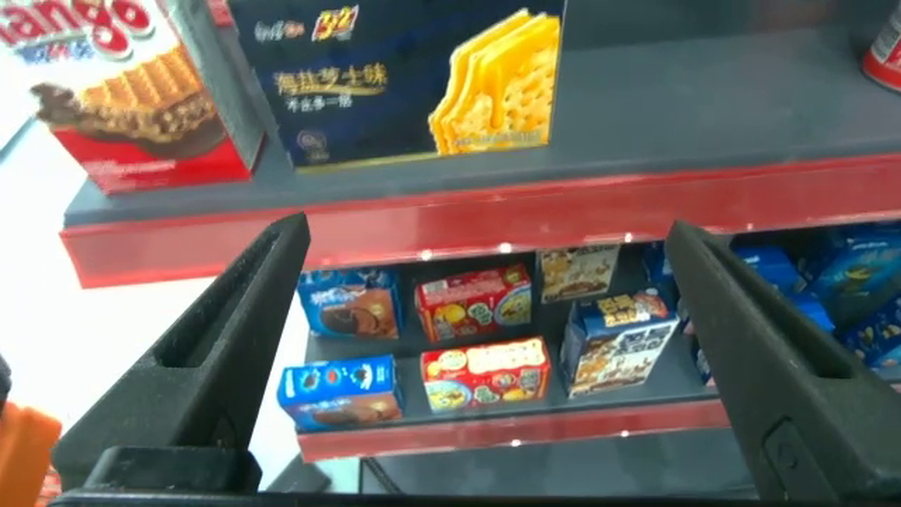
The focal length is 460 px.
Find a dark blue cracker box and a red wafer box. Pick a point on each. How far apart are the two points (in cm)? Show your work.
Dark blue cracker box: at (410, 78), depth ≈ 23.3 cm
Red wafer box: at (134, 92), depth ≈ 22.2 cm
Offset across the image ≈ 13.5 cm
Depth offset = 23.3 - 22.2 = 1.1 cm
Total distance = √(offset across the image² + depth offset²) = √(13.5² + 1.1²) = 13.5 cm
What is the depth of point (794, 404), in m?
0.078
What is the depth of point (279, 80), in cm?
23.5
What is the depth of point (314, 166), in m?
0.275
